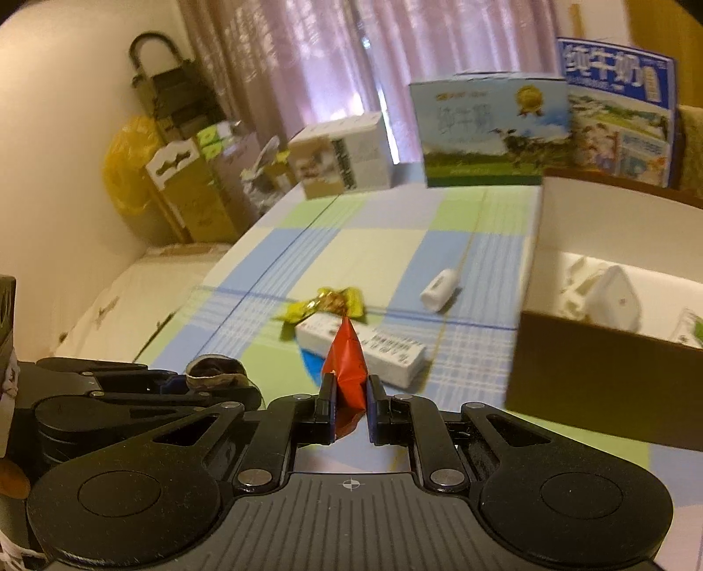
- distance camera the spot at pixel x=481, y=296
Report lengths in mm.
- approximately 354 mm
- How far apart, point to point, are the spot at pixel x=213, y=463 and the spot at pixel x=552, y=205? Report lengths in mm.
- approximately 415 mm
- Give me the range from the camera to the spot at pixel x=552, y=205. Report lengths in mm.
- approximately 333 mm
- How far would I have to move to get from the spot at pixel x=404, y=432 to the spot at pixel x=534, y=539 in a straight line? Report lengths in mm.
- approximately 59 mm
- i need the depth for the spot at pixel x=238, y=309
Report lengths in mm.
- approximately 453 mm
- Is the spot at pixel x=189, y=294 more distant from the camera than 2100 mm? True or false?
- false
